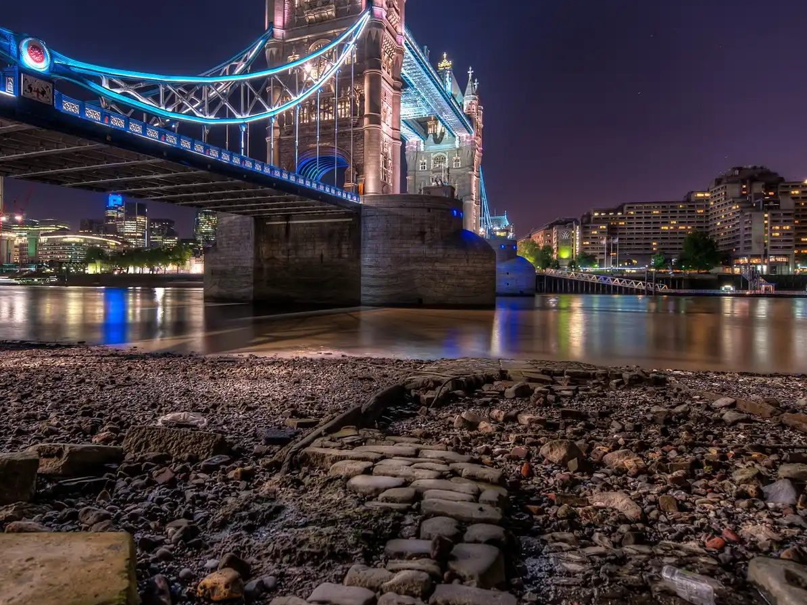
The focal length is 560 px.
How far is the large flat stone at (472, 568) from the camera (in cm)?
273.2
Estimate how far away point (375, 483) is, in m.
3.83
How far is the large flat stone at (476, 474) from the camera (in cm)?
402.0
